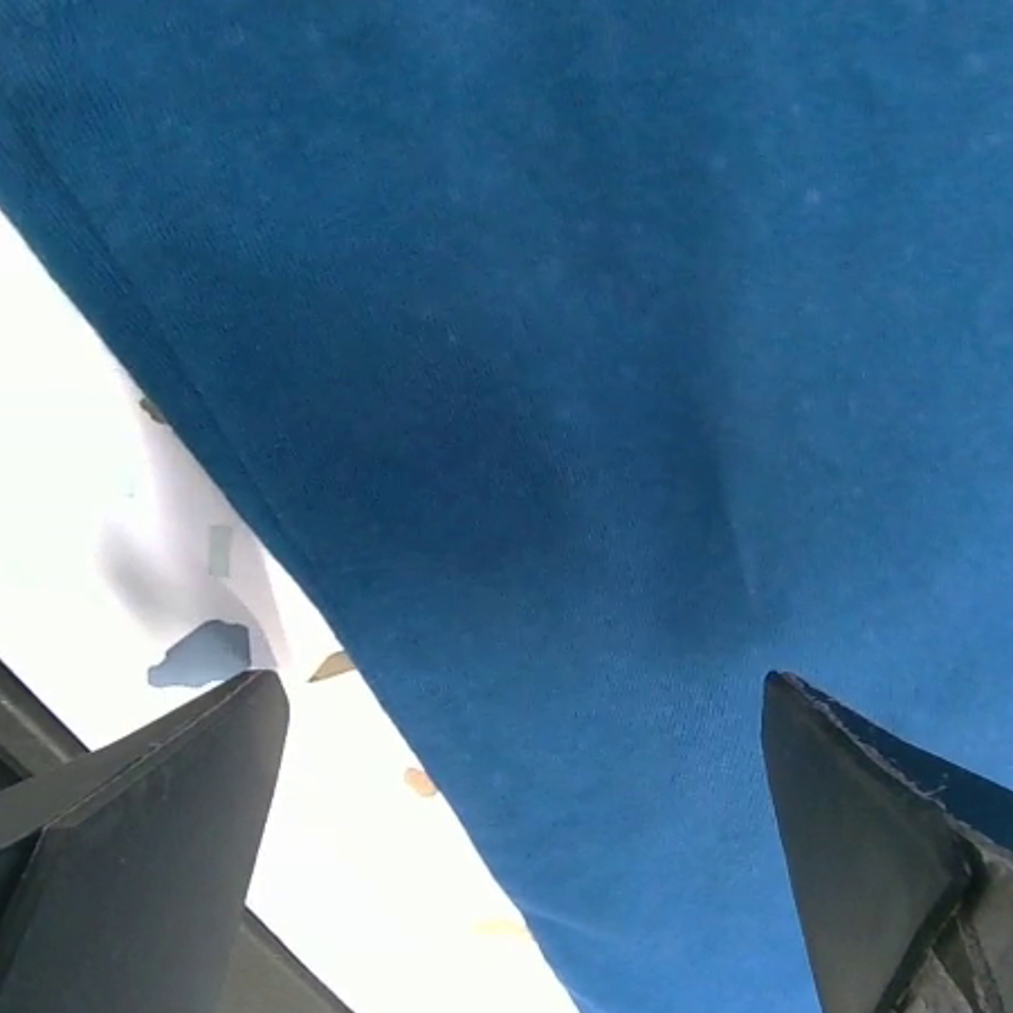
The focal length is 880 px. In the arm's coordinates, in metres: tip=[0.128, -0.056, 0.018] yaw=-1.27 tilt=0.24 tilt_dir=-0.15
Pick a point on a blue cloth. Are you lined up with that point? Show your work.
Blue cloth: at (645, 353)
Where the gripper would land: (514, 651)
Gap right in the picture ≈ 0.019 m
Gap up in the picture ≈ 0.056 m
Picture right, in the arm's axes = (cos(yaw), sin(yaw)) = (cos(-1.27), sin(-1.27)) = (0.296, -0.955)
Picture up, in the arm's axes = (-sin(yaw), cos(yaw)) = (0.955, 0.296)
Move = gap right × picture right + gap up × picture up = 0.019 × (0.296, -0.955) + 0.056 × (0.955, 0.296) = (0.059, -0.002) m
New position = tip + move = (0.128, -0.056) + (0.059, -0.002) = (0.187, -0.058) m
Length of the move = √(0.059² + (-0.002)²) = 0.059 m
Lined up (within 0.02 m)? 0.059 ≥ 0.02, so no
